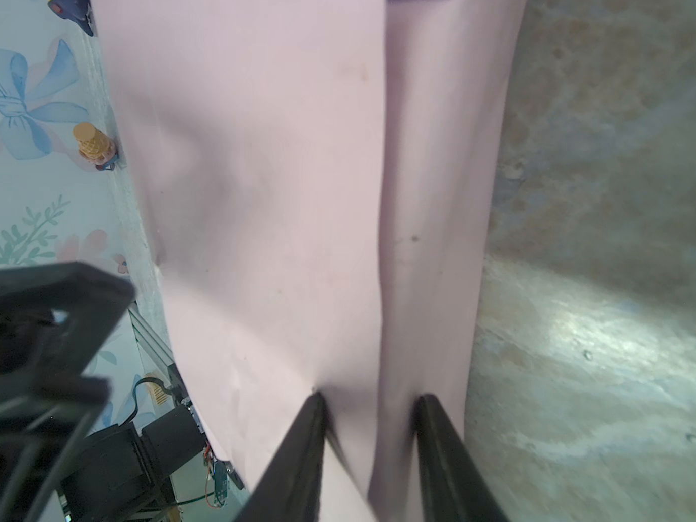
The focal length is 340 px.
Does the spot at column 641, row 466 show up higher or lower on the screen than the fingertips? lower
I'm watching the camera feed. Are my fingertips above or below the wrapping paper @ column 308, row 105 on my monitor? below
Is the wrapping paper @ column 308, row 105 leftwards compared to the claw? yep
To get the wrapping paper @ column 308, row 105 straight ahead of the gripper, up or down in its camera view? up
